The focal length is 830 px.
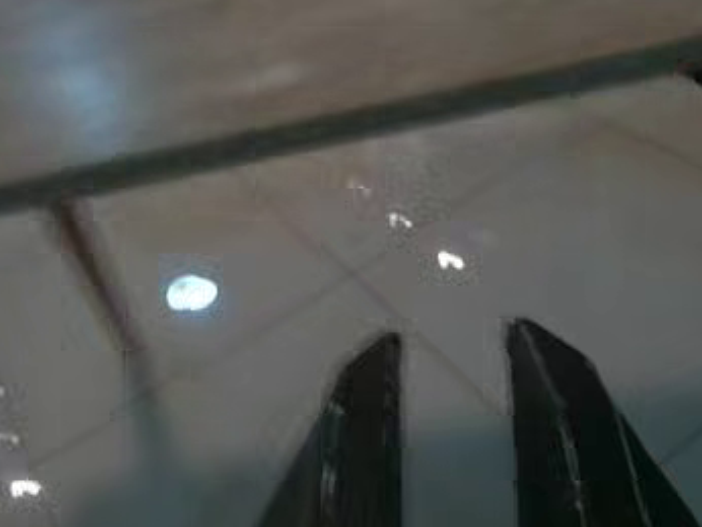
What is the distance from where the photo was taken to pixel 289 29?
360mm

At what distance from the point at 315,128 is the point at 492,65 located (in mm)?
70

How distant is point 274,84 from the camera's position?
33.1 cm

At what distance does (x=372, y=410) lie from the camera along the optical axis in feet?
0.289

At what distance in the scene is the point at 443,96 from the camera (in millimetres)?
304

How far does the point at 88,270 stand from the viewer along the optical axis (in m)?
1.105

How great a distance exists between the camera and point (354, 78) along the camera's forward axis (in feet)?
1.052

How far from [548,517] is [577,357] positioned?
21 mm

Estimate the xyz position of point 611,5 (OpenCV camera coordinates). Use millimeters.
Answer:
(102, -102, 316)

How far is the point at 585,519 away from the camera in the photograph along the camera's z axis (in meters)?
0.073

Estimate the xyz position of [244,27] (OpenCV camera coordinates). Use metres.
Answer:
(-0.048, -0.107, 0.372)

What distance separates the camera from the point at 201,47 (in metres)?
0.367

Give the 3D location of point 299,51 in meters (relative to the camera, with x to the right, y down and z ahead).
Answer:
(-0.022, -0.089, 0.344)

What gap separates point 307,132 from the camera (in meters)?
0.314
